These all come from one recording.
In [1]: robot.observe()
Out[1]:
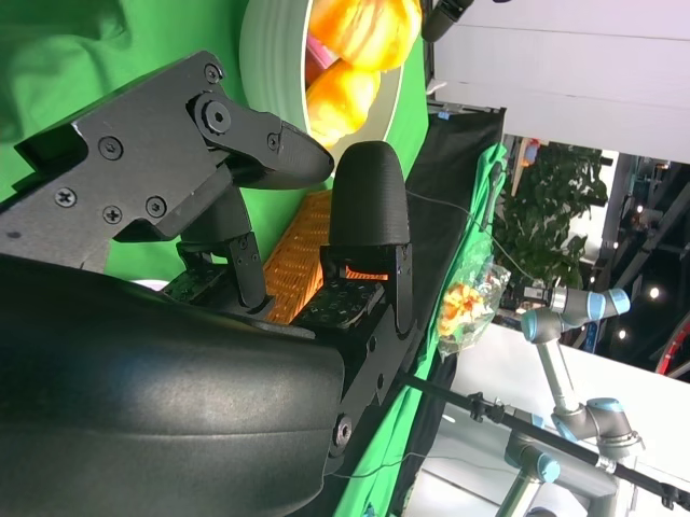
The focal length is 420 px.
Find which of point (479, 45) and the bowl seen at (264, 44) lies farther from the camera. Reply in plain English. Measured from the camera, the farther of point (479, 45) and the bowl seen at (264, 44) is point (479, 45).
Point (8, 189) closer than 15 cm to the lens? no
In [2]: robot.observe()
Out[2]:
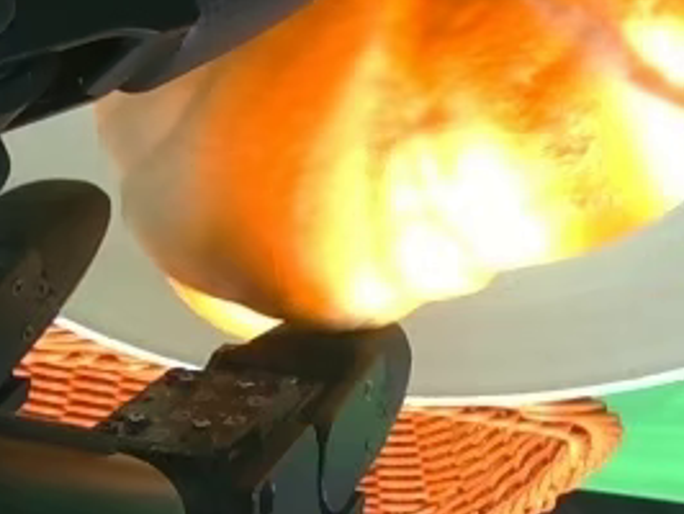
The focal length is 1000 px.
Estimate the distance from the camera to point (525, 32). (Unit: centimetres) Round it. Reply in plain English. The camera depth at point (525, 32) is 12 cm.
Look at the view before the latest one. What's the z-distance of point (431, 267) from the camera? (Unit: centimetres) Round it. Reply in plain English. The range from the camera to point (431, 267) is 103 cm.
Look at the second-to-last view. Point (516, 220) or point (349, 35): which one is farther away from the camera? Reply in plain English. Comparing point (349, 35) and point (516, 220), the more distant object is point (516, 220).
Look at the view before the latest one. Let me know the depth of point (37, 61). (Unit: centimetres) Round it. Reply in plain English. Point (37, 61) is at a depth of 22 cm.
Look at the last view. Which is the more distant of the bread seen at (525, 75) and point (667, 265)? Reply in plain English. Between point (667, 265) and the bread seen at (525, 75), the one that lies farther from the camera is point (667, 265).
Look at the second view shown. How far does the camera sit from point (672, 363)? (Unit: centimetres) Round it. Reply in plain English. From the lens, point (672, 363) is about 25 cm away.
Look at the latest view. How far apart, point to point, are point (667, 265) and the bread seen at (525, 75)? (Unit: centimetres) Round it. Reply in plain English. Point (667, 265) and the bread seen at (525, 75) are 14 cm apart.
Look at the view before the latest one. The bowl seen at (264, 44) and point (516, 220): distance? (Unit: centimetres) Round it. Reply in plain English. The distance of the bowl seen at (264, 44) from point (516, 220) is about 407 cm.
